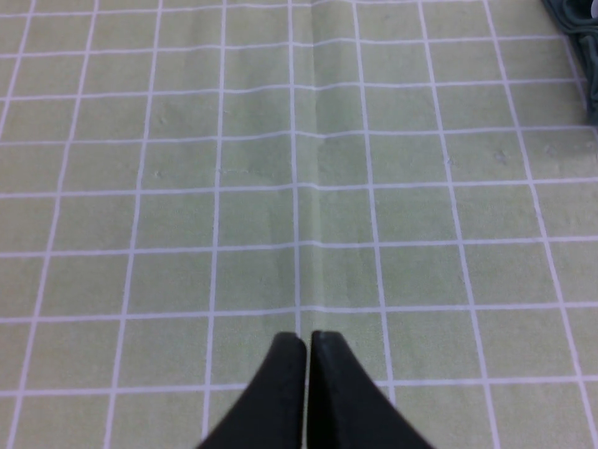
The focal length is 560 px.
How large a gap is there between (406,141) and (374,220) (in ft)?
0.20

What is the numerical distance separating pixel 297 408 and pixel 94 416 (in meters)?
0.23

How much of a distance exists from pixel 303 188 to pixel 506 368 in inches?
5.92

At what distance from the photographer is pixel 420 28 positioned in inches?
15.94

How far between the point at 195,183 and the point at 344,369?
10.38 inches

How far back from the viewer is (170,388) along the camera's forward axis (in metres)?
0.29

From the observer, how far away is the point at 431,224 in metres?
0.33

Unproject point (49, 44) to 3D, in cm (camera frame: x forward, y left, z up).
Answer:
(40.5, 17.8, 12.8)

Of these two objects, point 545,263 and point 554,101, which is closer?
point 545,263

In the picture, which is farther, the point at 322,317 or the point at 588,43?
the point at 588,43

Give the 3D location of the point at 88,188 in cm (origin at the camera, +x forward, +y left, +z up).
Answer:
(34.6, 12.9, 2.2)

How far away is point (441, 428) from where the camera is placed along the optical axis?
0.28 meters

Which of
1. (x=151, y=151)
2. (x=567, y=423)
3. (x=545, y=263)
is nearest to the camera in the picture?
(x=567, y=423)

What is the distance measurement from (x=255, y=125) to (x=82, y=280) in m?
0.14

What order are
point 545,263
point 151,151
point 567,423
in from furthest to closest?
point 151,151 > point 545,263 > point 567,423

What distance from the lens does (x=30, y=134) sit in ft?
1.20

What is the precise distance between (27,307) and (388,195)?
0.705 feet

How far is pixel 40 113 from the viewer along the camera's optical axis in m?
0.38

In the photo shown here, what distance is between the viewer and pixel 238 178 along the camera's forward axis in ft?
1.14

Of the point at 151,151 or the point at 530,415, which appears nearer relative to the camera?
the point at 530,415

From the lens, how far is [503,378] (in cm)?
28.7

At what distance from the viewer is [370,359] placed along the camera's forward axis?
11.52 inches

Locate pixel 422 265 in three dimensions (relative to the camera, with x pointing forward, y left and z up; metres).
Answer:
(0.317, -0.069, -0.023)
